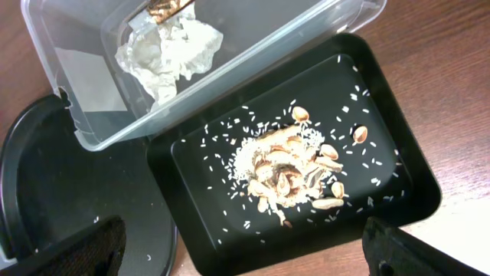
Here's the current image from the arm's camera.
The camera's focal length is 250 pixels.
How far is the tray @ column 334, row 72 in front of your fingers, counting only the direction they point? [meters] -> 0.204
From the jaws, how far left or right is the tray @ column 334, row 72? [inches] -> 3.9 right
